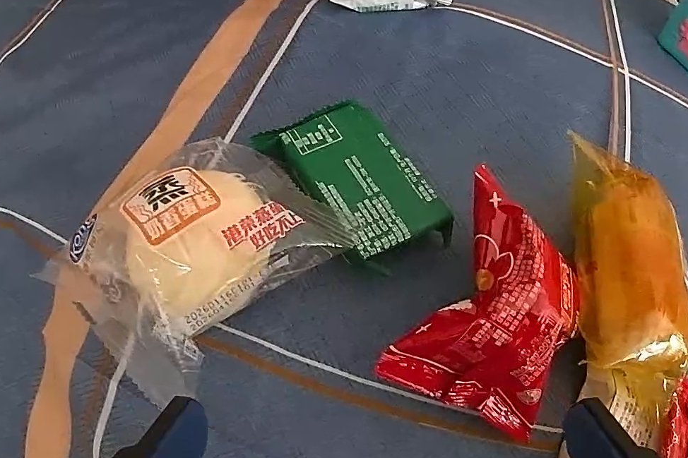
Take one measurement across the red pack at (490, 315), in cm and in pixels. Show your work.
Physical size: about 7.0 cm
Endpoints: (450, 404), (534, 220)
Size in the image = sqrt((534 - 450)^2 + (404 - 220)^2) = 202 px
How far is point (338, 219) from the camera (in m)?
0.157
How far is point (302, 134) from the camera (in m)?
0.170
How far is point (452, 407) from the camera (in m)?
0.164
